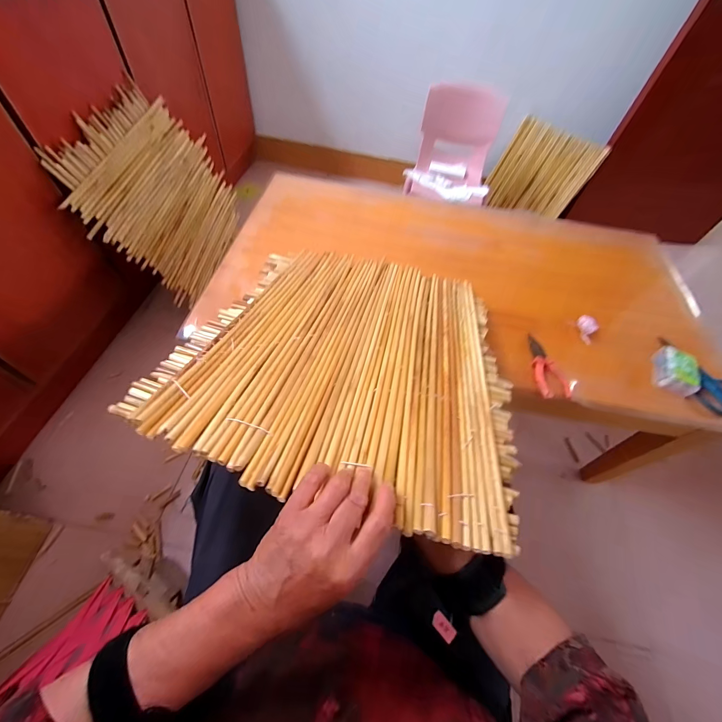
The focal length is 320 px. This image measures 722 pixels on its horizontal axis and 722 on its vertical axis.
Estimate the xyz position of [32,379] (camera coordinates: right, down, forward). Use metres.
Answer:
(-0.837, 0.048, 0.825)

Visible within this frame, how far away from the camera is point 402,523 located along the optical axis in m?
0.273

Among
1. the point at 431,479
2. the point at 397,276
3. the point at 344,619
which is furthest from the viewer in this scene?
the point at 397,276

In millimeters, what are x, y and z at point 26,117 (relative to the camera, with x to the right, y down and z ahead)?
(-683, -497, 659)

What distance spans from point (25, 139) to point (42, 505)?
0.803 metres

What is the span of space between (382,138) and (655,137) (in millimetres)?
1081

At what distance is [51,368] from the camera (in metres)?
0.862

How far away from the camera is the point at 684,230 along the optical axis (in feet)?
4.759

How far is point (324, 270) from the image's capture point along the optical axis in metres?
0.633

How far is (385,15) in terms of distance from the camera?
4.244 ft

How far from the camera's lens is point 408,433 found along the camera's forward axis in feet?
1.146

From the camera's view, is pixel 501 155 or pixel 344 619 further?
pixel 501 155

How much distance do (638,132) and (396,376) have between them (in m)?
1.427

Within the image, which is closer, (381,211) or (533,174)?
(381,211)

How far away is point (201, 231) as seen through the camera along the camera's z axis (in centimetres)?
108.7

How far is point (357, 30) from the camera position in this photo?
4.359 ft

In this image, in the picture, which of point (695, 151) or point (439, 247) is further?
point (695, 151)

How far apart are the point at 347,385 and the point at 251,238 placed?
0.513 meters

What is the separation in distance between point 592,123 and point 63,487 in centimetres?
214.6

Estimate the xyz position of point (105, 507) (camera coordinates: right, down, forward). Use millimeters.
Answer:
(-614, 351, 777)

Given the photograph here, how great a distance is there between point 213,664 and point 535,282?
2.598ft

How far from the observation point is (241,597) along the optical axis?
0.230m

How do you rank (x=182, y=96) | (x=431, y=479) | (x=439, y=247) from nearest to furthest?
(x=431, y=479) < (x=439, y=247) < (x=182, y=96)
